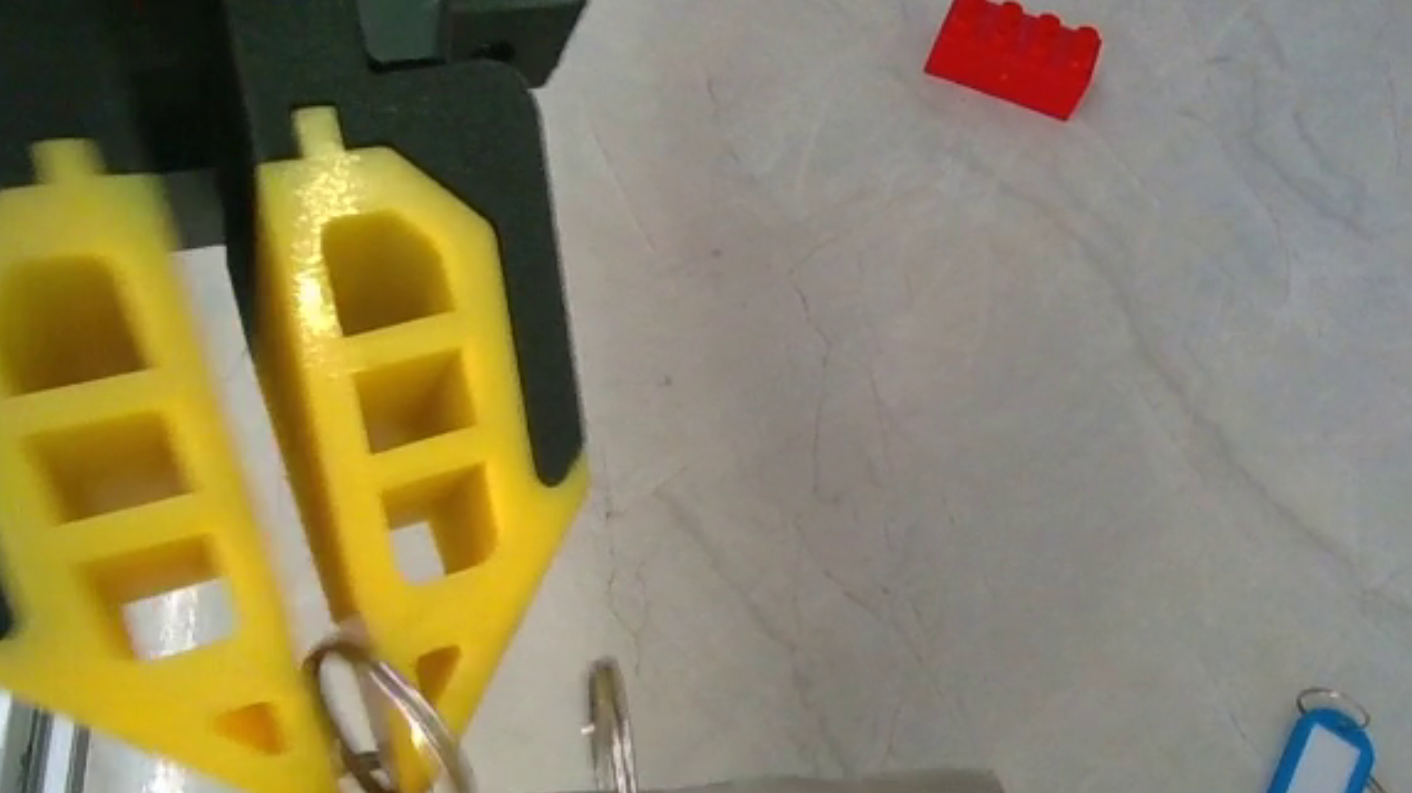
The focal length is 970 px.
Treating the picture as a map oriented with south at the top, which is further south: the red block at x=1011, y=55 or the blue tag at x=1324, y=769?
Answer: The red block.
Which way should I slide the picture under the crop box to centre the blue tag at x=1324, y=769, left or right?
Answer: Left.
After rotating the picture a whole turn, is the red block at x=1011, y=55 on the left or right of the blue tag at x=1324, y=769?
Answer: Left.
